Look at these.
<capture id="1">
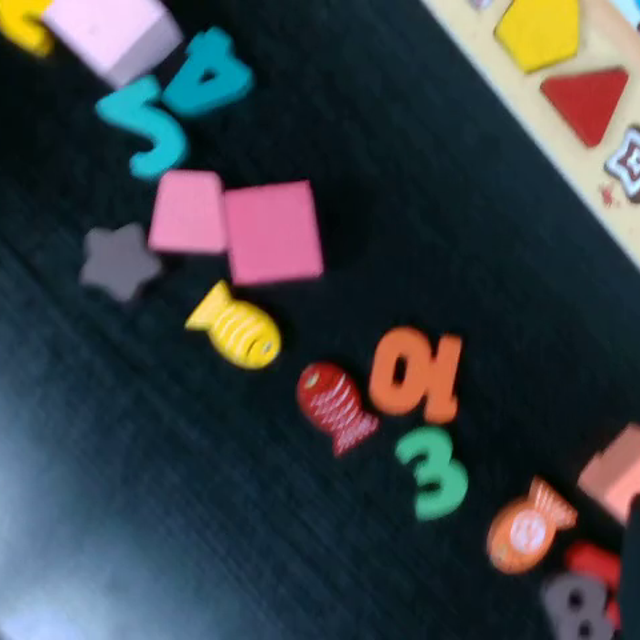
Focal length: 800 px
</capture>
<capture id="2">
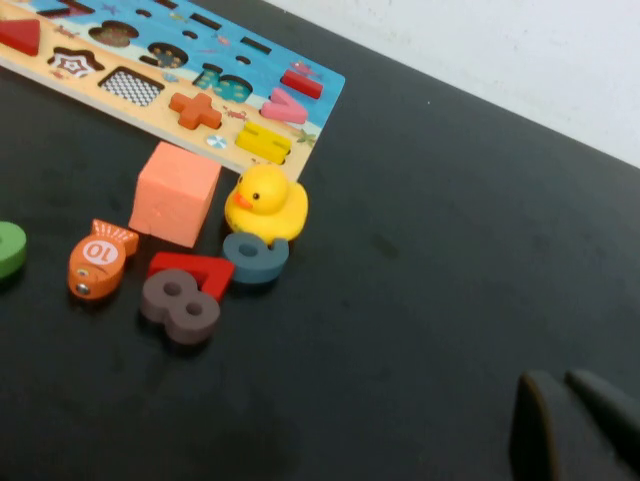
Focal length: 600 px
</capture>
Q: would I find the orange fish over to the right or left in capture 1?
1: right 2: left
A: 1
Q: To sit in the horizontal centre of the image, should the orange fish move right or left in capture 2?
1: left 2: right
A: 2
